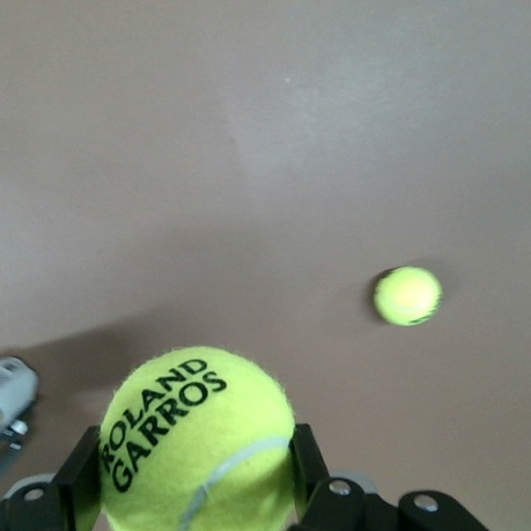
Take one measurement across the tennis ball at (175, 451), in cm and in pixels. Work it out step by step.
Actual span ≈ 5.5 cm
Edge pixels: (101, 451), (288, 451)
Apparent span = 288 − 101 = 187 px
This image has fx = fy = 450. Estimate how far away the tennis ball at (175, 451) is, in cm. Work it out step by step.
Distance = focal length × actual span ÷ apparent span = 450 × 5.5 ÷ 187 = 13.2 cm
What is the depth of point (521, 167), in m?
0.509
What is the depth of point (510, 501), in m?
0.599
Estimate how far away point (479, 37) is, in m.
0.483
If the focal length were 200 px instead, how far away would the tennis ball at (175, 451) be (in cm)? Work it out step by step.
Distance = focal length × actual span ÷ apparent span = 200 × 5.5 ÷ 187 = 5.9 cm
